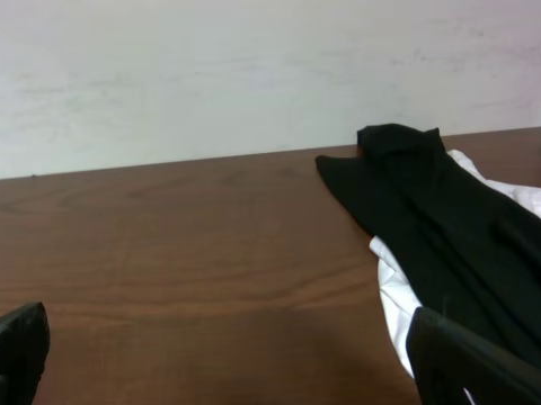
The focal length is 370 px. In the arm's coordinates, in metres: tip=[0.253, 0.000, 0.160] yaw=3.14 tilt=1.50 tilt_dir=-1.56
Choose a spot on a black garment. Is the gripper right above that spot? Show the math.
Black garment: pixel (445, 231)
Spot straight below the gripper: below the picture
Gap right in the picture ≈ 0.185 m
Gap up in the picture ≈ 0.218 m
Picture right, in the arm's axes = (cos(yaw), sin(yaw)) = (cos(3.14), sin(3.14)) = (-1.000, 0.002)
Picture up, in the arm's axes = (-sin(yaw), cos(yaw)) = (-0.002, -1.000)
Move = gap right × picture right + gap up × picture up = 0.185 × (-1.000, 0.002) + 0.218 × (-0.002, -1.000) = (-0.185, -0.218) m
New position = tip + move = (0.253, 0.000) + (-0.185, -0.218) = (0.068, -0.218) m
Length of the move = √((-0.185)² + (-0.218)²) = 0.286 m
Lined up (within 0.02 m)? 0.286 ≥ 0.02, so no
